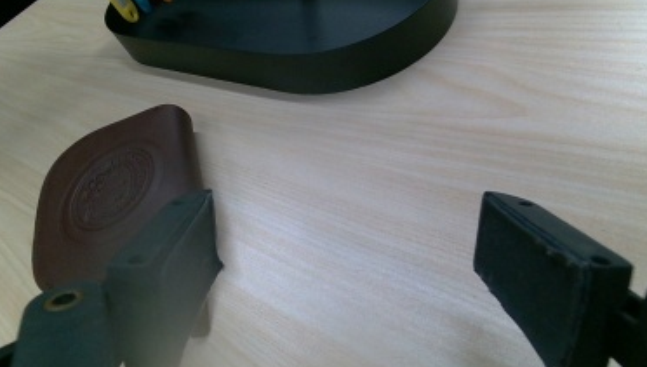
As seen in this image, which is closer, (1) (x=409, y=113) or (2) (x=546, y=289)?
(2) (x=546, y=289)

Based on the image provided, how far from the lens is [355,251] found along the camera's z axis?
16.1 centimetres

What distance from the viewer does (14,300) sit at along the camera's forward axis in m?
0.195

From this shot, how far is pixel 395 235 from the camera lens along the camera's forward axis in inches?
6.28

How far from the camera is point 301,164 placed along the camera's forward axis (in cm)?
19.7

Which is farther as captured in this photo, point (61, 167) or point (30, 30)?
point (30, 30)

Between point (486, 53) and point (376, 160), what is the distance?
89 millimetres

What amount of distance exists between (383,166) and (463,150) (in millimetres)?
37

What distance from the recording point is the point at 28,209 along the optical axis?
0.782 ft

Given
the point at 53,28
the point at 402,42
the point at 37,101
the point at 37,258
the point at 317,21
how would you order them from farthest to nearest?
the point at 53,28 → the point at 37,101 → the point at 317,21 → the point at 402,42 → the point at 37,258

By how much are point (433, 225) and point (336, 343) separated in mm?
61

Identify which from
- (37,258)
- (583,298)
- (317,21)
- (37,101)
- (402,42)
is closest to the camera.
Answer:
(583,298)

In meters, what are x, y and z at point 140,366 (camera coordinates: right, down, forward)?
(-0.034, 0.034, 0.069)

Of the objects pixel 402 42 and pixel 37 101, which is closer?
pixel 402 42

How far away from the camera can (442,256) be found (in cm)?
14.9

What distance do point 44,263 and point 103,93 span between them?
17.8 centimetres

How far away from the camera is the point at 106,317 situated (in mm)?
59

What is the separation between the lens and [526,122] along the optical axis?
175 mm

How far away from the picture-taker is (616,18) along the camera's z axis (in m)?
0.196

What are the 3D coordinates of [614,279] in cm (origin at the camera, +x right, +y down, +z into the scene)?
(5.0, 1.6, 6.5)

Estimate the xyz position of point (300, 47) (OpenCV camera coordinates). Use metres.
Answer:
(-0.016, -0.091, 0.254)

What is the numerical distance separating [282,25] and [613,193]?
0.742ft

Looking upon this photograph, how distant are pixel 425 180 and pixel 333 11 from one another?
0.159 m
